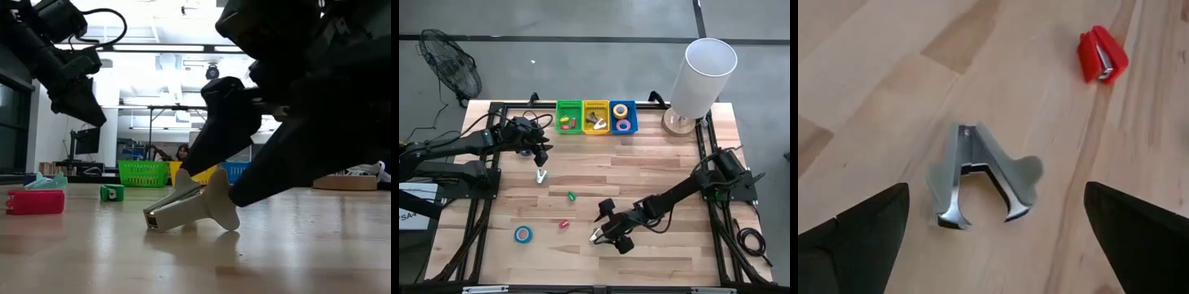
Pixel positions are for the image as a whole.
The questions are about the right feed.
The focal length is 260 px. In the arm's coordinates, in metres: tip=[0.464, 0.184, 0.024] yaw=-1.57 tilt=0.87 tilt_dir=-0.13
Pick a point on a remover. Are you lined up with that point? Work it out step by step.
Remover: pixel (971, 151)
Going straight down, the gripper lands at: (989, 209)
Offset right in the image ≈ -0.011 m
Offset up in the image ≈ 0.025 m
Image right, in the arm's axes = (cos(yaw), sin(yaw)) = (cos(-1.57), sin(-1.57)) = (0.001, -1.000)
Image up, in the arm's axes = (-sin(yaw), cos(yaw)) = (1.000, 0.001)
Move = offset right · image right + offset up · image up = -0.011 · (0.001, -1.000) + 0.025 · (1.000, 0.001) = (0.025, 0.011) m
New position = tip + move = (0.464, 0.184) + (0.025, 0.011) = (0.489, 0.195) m
Length of the move = √(0.025² + 0.011²) = 0.027 m
Lined up (within 0.02 m)? 0.027 ≥ 0.02, so no
